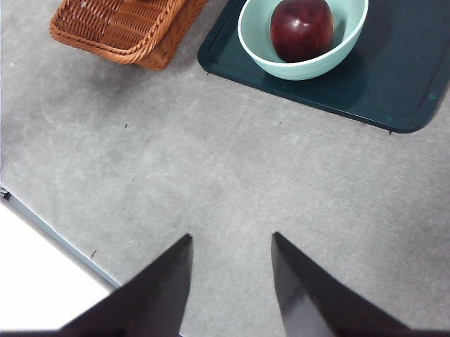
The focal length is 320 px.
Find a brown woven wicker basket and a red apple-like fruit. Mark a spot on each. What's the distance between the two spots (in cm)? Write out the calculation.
Brown woven wicker basket: at (111, 31), depth ~ 46.2 cm
Red apple-like fruit: at (300, 22), depth ~ 28.9 cm
Difference across the image ~ 24.5 cm
Depth difference = 46.2 - 28.9 = 17.3 cm
Total distance = sqrt(difference across the image**2 + depth difference**2) = sqrt(24.5**2 + 17.3**2) = 30.0 cm
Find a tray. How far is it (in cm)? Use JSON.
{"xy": [389, 84], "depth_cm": 30.2}
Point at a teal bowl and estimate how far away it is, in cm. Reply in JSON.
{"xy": [349, 13], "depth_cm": 30.8}
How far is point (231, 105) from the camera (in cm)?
35.9
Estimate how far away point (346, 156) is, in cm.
29.6
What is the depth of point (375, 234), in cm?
26.6
